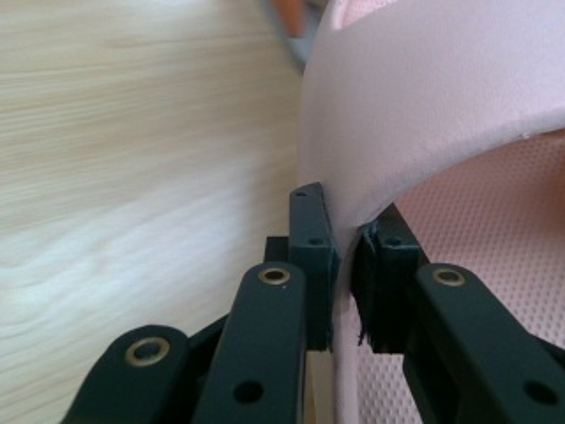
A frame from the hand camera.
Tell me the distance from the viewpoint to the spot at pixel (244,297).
~6.8 centimeters
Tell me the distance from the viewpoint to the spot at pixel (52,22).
~21.5 centimeters
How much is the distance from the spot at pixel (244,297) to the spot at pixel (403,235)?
~3.6 centimeters
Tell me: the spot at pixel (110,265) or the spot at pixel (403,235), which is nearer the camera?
The spot at pixel (403,235)
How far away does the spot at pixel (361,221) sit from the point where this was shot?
~8.7 centimeters
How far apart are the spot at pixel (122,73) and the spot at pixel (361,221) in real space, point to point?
~18.3 centimeters
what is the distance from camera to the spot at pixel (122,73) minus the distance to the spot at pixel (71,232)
~3.4 centimeters
